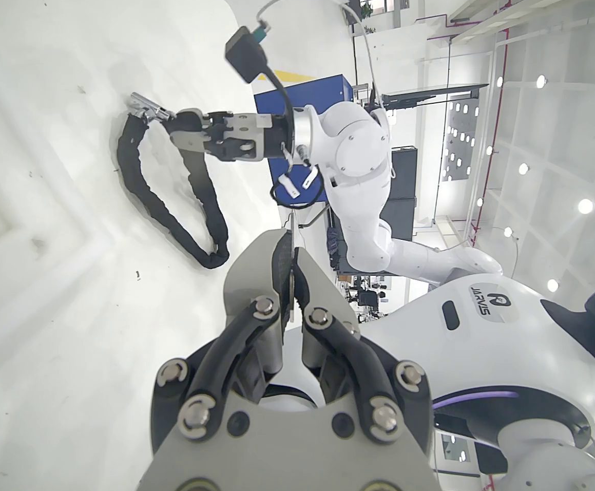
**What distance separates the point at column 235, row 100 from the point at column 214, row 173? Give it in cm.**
20.7

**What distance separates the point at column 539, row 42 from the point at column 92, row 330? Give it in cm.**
739.0

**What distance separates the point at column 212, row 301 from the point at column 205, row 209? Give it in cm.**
16.5

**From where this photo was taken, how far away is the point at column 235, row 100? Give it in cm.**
54.3

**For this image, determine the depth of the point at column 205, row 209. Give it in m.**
0.419

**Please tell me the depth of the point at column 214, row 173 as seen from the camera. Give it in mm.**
459

